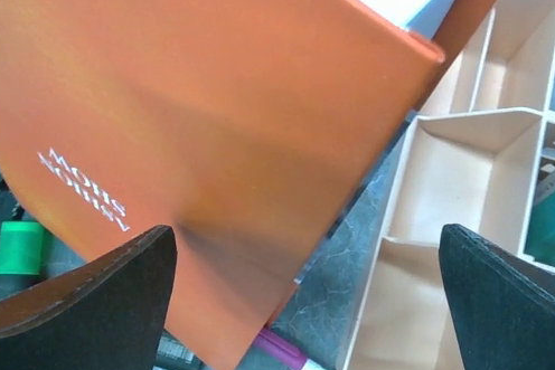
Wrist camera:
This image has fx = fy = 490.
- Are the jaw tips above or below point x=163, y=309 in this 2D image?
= above
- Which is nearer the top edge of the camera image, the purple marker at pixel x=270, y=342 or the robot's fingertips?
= the robot's fingertips
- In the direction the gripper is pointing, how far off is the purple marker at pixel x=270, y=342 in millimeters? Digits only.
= 27
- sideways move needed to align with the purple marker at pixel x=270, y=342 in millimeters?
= 24 to the left
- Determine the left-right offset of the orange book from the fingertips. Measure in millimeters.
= 23 to the left
